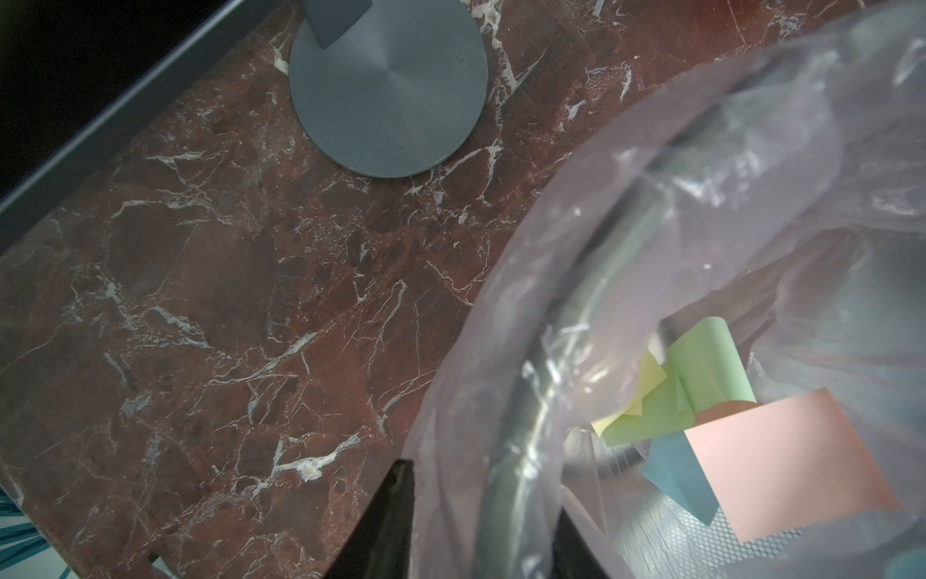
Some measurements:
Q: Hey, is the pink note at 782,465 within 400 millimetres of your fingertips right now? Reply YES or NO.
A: YES
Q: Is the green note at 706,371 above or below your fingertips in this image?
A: The green note at 706,371 appears above the fingertips in the image.
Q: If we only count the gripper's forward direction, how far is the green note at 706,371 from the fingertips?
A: 100 millimetres from the fingertips.
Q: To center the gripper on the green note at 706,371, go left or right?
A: right
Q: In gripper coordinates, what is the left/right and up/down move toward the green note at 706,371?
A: Shift 157 millimetres right and 50 millimetres down.
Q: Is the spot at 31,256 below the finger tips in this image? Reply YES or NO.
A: NO.
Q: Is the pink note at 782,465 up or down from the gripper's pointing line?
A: Go down.
